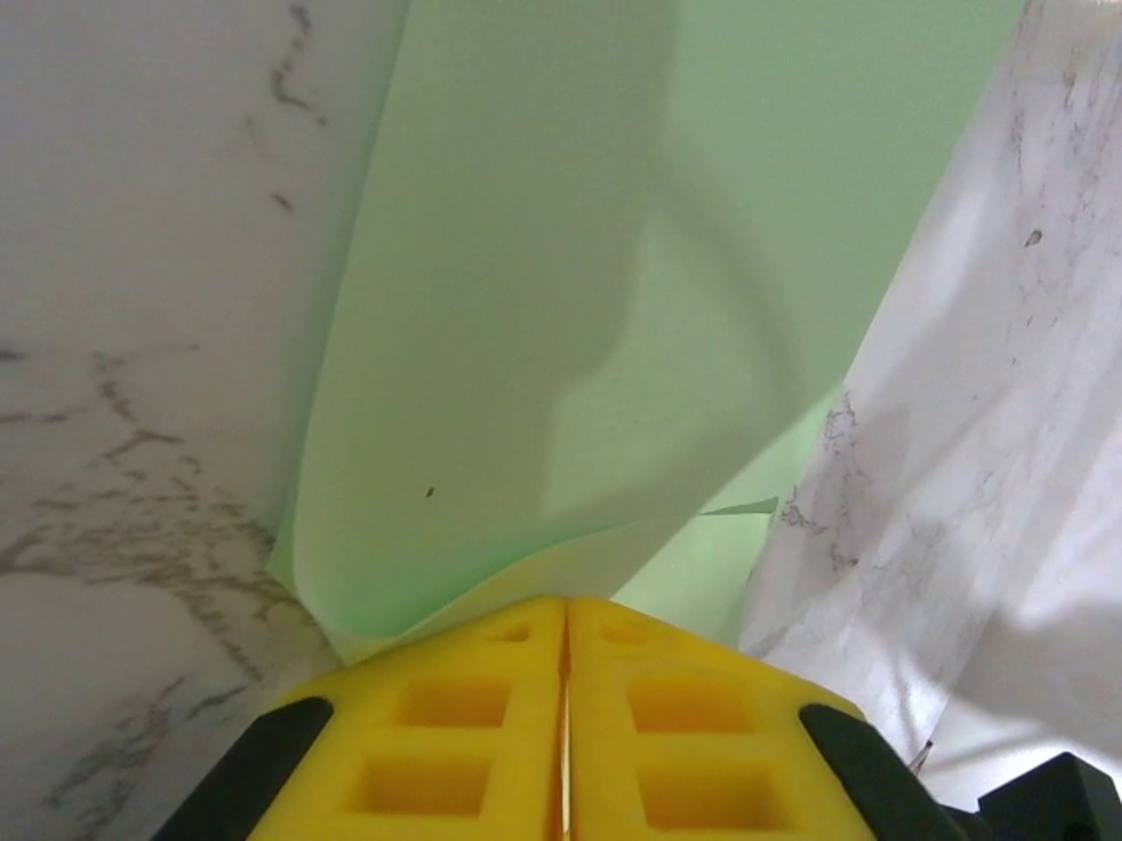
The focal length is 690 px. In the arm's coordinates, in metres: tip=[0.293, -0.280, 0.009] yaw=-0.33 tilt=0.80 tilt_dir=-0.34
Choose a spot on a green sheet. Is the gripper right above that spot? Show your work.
Green sheet: pixel (640, 211)
Spot straight below the gripper: (565, 631)
Offset right in the picture ≈ 0.012 m
Offset up in the picture ≈ 0.056 m
Picture right, in the arm's axes = (cos(yaw), sin(yaw)) = (cos(-0.33), sin(-0.33)) = (0.946, -0.324)
Picture up, in the arm's axes = (-sin(yaw), cos(yaw)) = (0.324, 0.946)
Move = offset right × picture right + offset up × picture up = 0.012 × (0.946, -0.324) + 0.056 × (0.324, 0.946) = (0.029, 0.049) m
New position = tip + move = (0.293, -0.280) + (0.029, 0.049) = (0.322, -0.231) m
Length of the move = √(0.029² + 0.049²) = 0.057 m
Lined up (within 0.02 m)? 0.057 ≥ 0.02, so no
